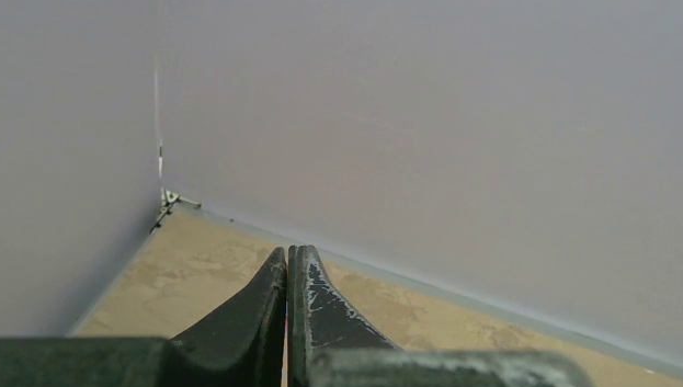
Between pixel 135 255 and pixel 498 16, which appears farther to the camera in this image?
pixel 135 255

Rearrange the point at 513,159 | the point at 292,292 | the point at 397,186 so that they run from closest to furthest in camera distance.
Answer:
the point at 292,292, the point at 513,159, the point at 397,186

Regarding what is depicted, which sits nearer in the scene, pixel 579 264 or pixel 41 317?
pixel 41 317

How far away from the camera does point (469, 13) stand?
43.8 cm

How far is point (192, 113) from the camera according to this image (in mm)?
595

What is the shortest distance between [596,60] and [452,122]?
0.15 metres

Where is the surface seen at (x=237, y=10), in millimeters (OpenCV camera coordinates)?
(-112, -196, 493)

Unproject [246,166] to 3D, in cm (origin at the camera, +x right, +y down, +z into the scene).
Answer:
(-12.9, -3.7, 62.9)

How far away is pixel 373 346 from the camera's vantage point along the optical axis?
7.4cm

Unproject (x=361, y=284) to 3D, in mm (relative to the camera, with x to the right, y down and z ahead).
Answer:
(26, 124, 649)

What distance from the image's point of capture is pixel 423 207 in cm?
59.8

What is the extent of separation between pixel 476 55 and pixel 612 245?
0.29m

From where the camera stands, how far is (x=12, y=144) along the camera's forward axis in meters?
0.38

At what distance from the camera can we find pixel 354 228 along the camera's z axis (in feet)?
2.13

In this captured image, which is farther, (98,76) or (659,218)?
(659,218)

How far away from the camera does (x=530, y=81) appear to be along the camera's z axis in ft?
1.53

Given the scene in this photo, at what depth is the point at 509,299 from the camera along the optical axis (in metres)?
0.66

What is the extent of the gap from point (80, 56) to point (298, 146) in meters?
0.26

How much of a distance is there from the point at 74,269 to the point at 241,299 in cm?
52.6

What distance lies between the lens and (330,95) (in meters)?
0.53

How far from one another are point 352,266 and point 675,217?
1.259 feet

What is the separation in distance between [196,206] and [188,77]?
21.2 centimetres

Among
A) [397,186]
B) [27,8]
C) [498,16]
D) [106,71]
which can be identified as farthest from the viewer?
[397,186]
